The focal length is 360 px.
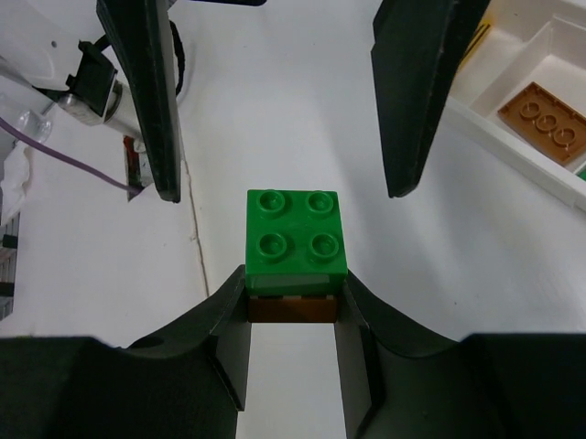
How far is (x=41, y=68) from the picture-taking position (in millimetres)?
391

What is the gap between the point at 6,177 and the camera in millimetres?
838

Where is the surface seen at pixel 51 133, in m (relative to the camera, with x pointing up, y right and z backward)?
(0.204, -0.562, -0.808)

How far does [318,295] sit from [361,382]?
0.037m

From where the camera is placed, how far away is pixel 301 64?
0.430 metres

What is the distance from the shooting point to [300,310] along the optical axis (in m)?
0.121

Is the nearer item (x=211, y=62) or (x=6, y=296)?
(x=211, y=62)

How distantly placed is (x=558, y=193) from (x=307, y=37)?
326 millimetres

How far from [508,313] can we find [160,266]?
400mm

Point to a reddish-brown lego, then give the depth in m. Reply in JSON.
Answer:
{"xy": [291, 309], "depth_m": 0.120}

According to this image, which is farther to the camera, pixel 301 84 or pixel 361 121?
pixel 301 84

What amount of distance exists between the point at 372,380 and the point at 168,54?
0.098m

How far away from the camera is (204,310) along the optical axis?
9.7cm

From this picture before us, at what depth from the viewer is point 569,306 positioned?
0.239m

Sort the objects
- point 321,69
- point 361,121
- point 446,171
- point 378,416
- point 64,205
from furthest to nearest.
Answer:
point 64,205, point 321,69, point 361,121, point 446,171, point 378,416

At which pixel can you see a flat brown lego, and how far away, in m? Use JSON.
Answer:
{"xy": [542, 117], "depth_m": 0.263}

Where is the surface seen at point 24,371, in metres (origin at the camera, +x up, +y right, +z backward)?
(-0.013, -0.025, -0.032)

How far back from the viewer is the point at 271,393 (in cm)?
34.6

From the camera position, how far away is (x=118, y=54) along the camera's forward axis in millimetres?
88

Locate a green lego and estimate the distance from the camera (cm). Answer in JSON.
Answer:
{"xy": [296, 240], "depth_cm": 11.2}
